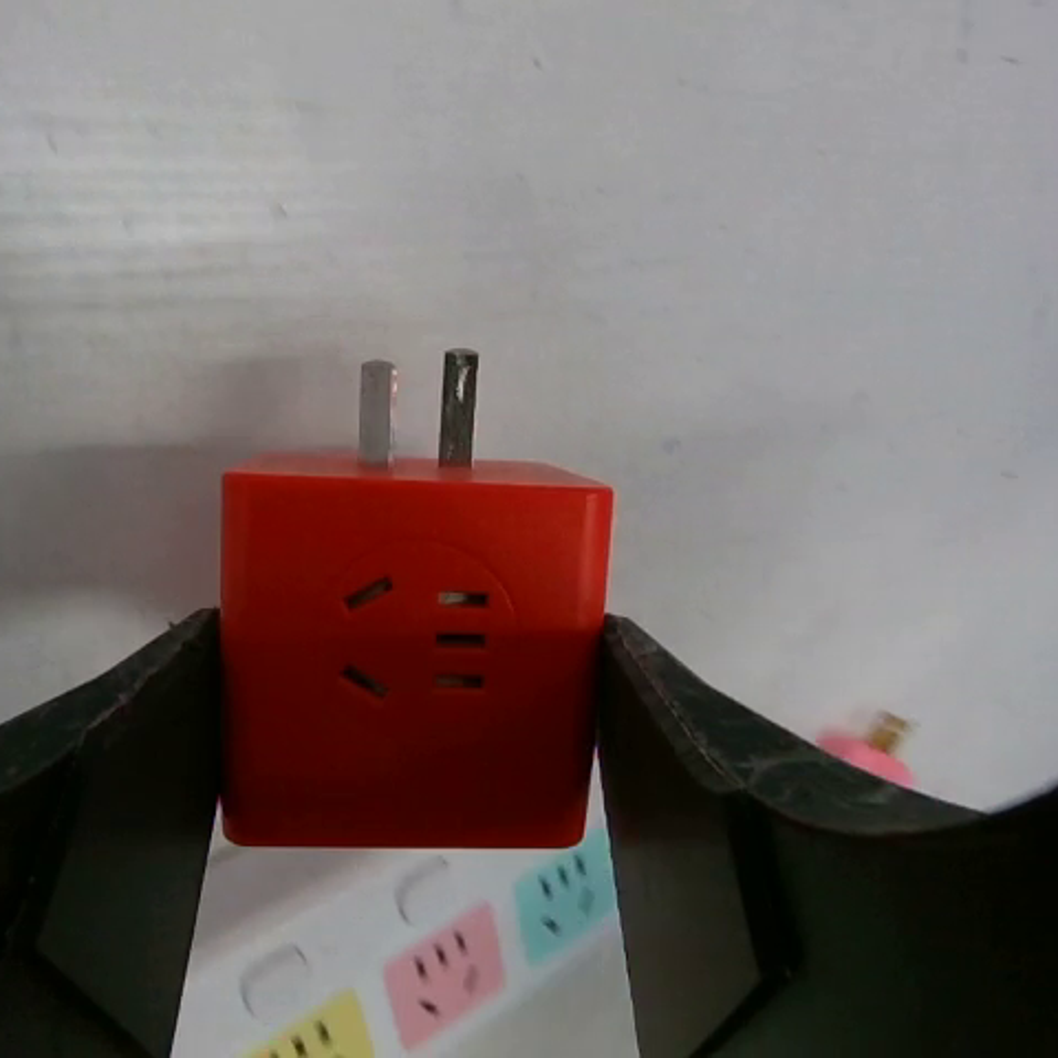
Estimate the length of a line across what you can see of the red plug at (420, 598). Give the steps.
Actual size ≈ 5.6 cm
Endpoints: (223, 598), (602, 598)
Size in pixels = 602 - 223 = 379 px
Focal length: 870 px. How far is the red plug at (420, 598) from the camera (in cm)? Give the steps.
Depth = focal length × actual size / size in pixels = 870 × 5.6 / 379 = 12.9 cm
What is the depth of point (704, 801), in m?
0.082
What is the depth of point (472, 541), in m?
0.127
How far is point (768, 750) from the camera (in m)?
0.086
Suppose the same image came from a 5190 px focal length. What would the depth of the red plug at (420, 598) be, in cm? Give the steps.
Depth = focal length × actual size / size in pixels = 5190 × 5.6 / 379 = 76.7 cm
